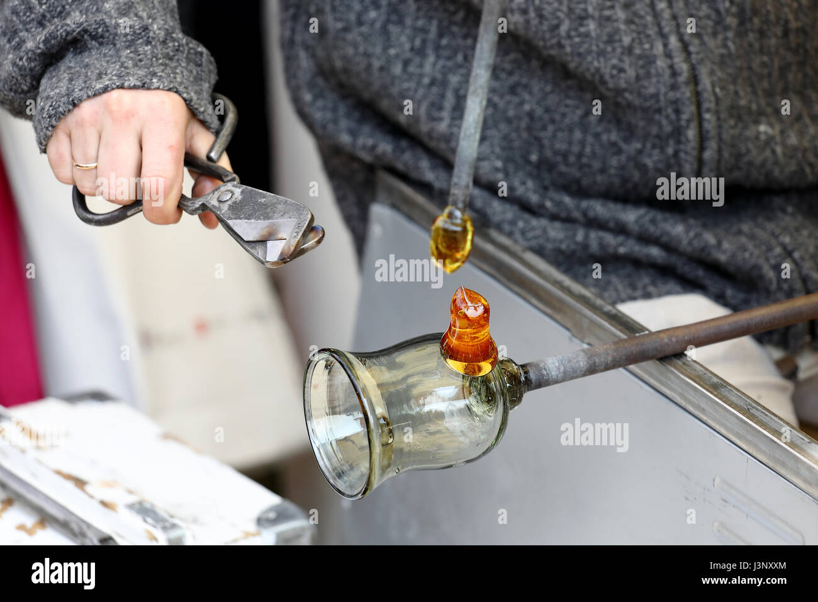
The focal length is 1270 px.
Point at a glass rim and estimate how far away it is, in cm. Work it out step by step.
Location: (364, 407)
Edge pixels: (326, 348), (359, 497)
Span in the image = √((359 - 326)² + (497 - 348)²) = 153 px
Actual span ≈ 9.0 cm
Depth = focal length · actual span / span in the image = 1270 · 9.0 / 153 = 74.7 cm
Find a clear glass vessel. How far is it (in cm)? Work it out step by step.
Location: (401, 412)
Edge pixels: (307, 424), (521, 397)
Span in the image = √((521 - 307)² + (424 - 397)²) = 216 px
Actual span ≈ 13.1 cm
Depth = focal length · actual span / span in the image = 1270 · 13.1 / 216 = 77.0 cm
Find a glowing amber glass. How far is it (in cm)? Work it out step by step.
Location: (469, 335)
Edge pixels: (465, 288), (472, 375)
Span in the image = √((472 - 465)² + (375 - 288)²) = 87 px
Actual span ≈ 5.2 cm
Depth = focal length · actual span / span in the image = 1270 · 5.2 / 87 = 75.9 cm
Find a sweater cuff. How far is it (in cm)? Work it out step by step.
Location: (127, 71)
Edge pixels: (40, 87), (212, 60)
Span in the image = √((212 - 40)² + (87 - 60)²) = 174 px
Actual span ≈ 12.3 cm
Depth = focal length · actual span / span in the image = 1270 · 12.3 / 174 = 89.8 cm
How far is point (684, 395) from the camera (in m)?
0.924
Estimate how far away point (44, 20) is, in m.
0.910
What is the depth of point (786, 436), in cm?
86.1
